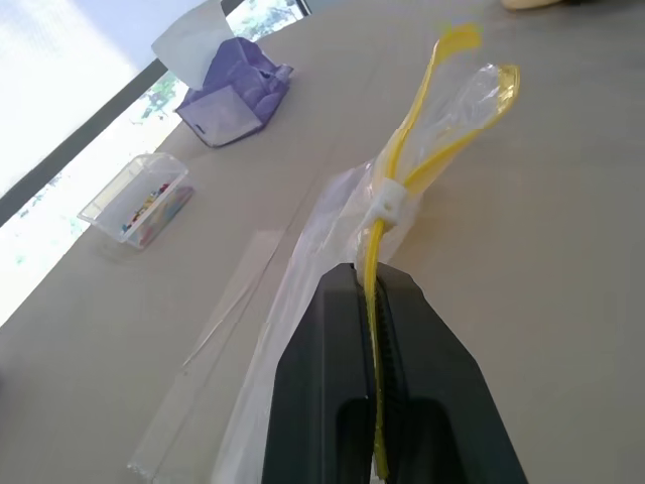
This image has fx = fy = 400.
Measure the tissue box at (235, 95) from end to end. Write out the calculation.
Actual span ≈ 12.4 cm
Opposite edges: (204, 142), (263, 53)
Apparent span = √((263 - 204)² + (142 - 53)²) = 107 px
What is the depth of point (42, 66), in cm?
66.0
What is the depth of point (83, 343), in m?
0.34
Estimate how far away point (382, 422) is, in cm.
6.8
